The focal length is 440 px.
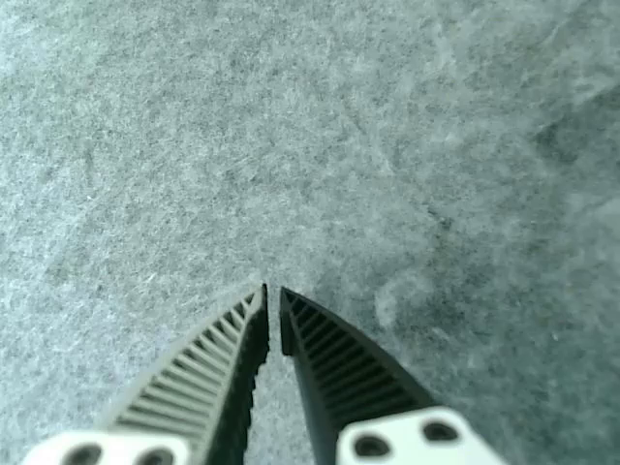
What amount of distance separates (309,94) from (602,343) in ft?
0.400

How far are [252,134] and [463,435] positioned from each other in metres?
0.122

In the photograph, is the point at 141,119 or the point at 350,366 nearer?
the point at 350,366

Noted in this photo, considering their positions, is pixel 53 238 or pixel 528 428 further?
pixel 53 238

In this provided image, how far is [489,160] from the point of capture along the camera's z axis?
5.52 inches

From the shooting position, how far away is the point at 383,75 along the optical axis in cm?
15.3

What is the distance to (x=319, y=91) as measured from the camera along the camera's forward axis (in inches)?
6.22

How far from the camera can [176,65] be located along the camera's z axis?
174 millimetres

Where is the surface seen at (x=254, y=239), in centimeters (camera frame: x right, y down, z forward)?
(-1.9, 0.2, 15.5)

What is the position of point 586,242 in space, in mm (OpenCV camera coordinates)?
(83, 2, 130)

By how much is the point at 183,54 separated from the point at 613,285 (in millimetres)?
170

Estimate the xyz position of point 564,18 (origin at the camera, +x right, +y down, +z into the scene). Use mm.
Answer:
(83, -70, 142)

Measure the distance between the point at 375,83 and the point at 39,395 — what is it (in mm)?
169

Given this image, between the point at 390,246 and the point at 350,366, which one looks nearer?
the point at 350,366

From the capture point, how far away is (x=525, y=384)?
12.8 cm

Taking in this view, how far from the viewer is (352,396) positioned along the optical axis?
3.46 inches

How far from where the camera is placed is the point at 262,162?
15.9 cm

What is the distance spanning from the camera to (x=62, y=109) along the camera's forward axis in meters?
0.184

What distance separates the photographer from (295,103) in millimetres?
159

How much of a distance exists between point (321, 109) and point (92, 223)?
0.099 metres
